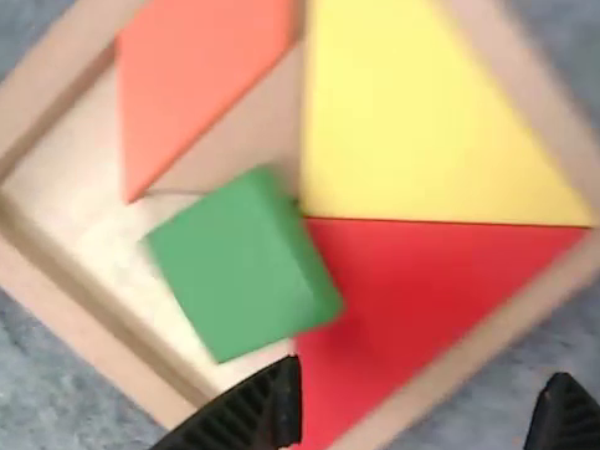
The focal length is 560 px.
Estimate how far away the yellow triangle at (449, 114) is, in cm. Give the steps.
Physical span ≈ 4.2 cm
Endpoints: (446, 220), (453, 25)
Apparent span = sqrt((453 - 446)^2 + (220 - 25)^2) = 195 px
Distance = focal length * physical span / apparent span = 560 * 4.2 / 195 = 12.1 cm
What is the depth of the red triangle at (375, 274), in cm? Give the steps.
Physical span ≈ 4.4 cm
Endpoints: (330, 219), (440, 352)
Apparent span = sqrt((440 - 330)^2 + (352 - 219)^2) = 173 px
Distance = focal length * physical span / apparent span = 560 * 4.4 / 173 = 14.2 cm
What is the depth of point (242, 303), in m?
0.133
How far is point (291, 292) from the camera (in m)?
0.131
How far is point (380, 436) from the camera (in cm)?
15.0
